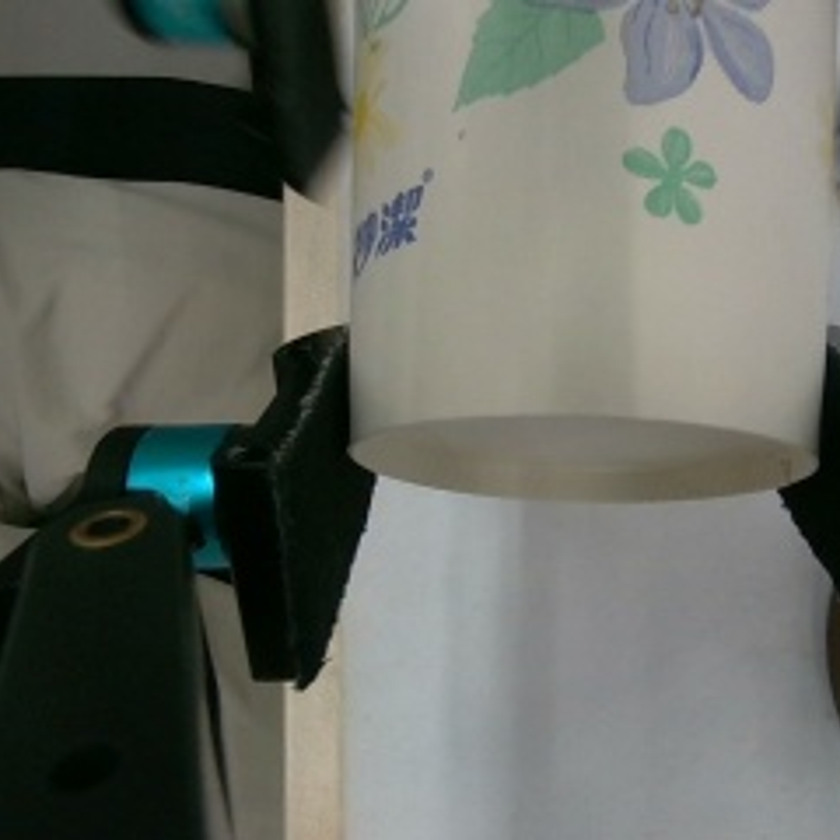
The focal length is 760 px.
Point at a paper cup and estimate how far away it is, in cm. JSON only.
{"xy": [593, 218], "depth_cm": 6.3}
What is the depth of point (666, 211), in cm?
6.4
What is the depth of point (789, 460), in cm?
8.4
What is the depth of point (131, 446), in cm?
7.5
